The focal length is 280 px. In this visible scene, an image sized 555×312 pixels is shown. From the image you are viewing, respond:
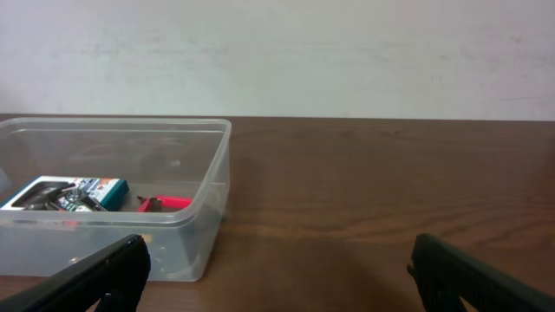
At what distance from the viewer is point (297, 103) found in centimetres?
60.2

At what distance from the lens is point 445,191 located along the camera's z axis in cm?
38.6

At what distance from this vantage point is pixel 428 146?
0.494m

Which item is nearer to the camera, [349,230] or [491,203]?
[349,230]

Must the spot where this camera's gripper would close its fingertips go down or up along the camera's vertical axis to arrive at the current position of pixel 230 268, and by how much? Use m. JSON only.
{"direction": "down", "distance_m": 0.082}

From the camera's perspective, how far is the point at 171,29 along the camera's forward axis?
538 millimetres

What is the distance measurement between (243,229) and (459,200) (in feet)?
0.935

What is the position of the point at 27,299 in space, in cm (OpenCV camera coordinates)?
(-4.9, 2.9, 5.6)

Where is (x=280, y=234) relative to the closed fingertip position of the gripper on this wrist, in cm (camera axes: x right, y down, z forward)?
(0.7, 5.8, 23.2)

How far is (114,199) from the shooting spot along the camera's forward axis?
1.183ft

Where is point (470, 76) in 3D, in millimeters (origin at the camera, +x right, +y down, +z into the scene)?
(385, -154, 548)

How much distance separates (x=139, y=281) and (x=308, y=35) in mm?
525

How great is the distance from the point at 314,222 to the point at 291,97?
325 mm

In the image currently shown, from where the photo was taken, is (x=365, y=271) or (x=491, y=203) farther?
(x=491, y=203)

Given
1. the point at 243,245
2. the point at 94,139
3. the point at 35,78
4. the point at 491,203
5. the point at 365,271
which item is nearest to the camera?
the point at 365,271

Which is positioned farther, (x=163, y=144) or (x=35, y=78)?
(x=35, y=78)

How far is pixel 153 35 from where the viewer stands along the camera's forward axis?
1.791ft

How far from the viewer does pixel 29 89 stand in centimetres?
62.7

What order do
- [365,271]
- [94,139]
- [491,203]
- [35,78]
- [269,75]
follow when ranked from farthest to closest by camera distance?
[35,78], [269,75], [94,139], [491,203], [365,271]

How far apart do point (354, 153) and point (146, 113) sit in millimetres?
465

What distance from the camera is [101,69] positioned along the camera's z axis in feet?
1.932

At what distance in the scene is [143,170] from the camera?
0.429 meters

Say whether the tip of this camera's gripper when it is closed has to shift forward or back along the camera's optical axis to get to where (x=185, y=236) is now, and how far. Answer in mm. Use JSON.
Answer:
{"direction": "forward", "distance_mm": 138}

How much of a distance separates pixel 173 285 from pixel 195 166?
0.175 meters

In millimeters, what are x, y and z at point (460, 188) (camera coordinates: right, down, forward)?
(261, 48, 393)

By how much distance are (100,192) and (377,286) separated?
34.2 cm

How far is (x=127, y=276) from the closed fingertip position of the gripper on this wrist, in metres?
0.045
